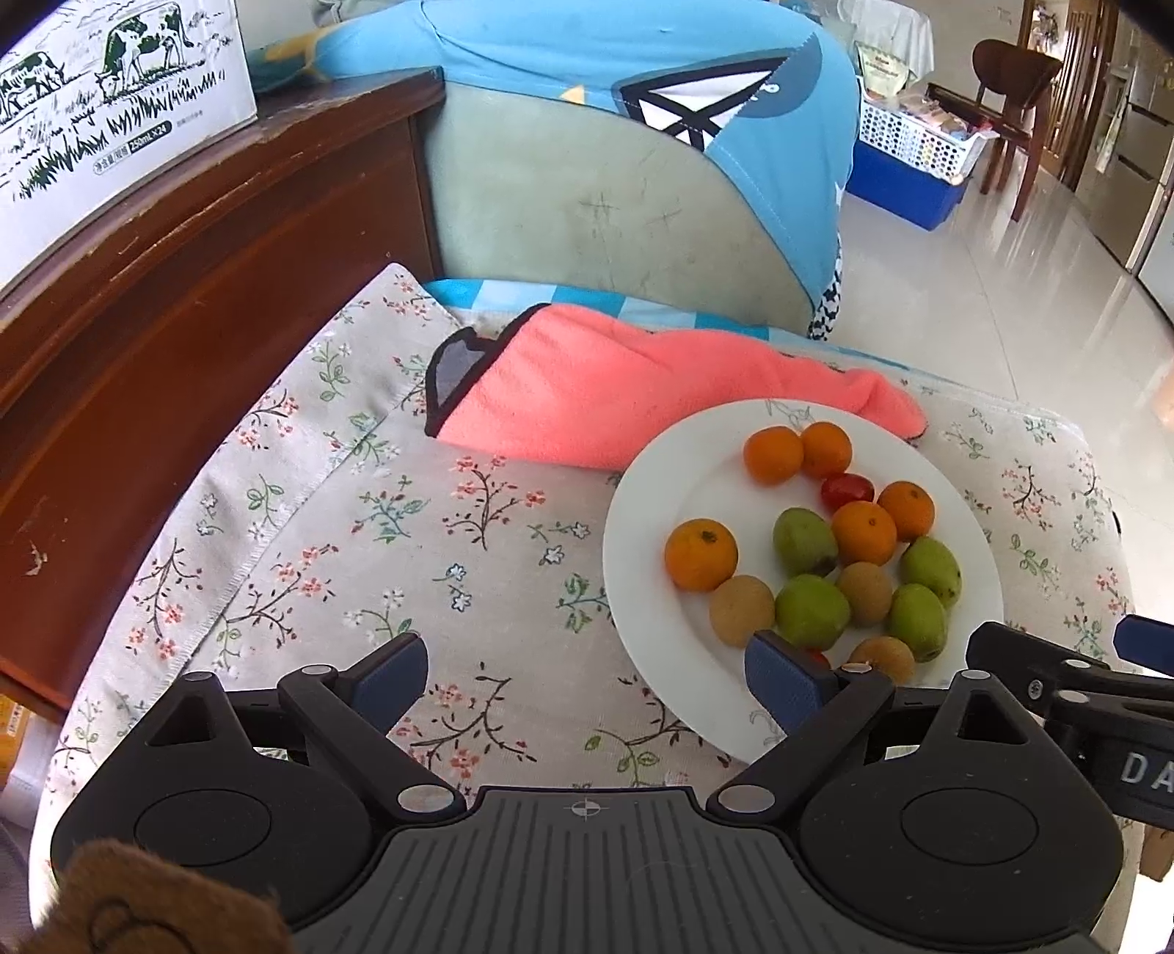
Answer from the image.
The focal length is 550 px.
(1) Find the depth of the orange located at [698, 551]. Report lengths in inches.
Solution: 8.7 inches.
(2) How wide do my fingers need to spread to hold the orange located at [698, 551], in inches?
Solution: Around 1.2 inches, I'd say.
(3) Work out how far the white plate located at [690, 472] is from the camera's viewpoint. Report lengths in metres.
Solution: Maybe 0.272 metres.
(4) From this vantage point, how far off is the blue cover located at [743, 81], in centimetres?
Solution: Roughly 25.2 centimetres.
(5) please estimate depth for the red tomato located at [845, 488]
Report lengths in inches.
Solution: Around 9.9 inches.
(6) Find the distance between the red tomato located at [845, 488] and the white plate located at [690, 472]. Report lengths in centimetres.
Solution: Estimated: 8.0 centimetres.
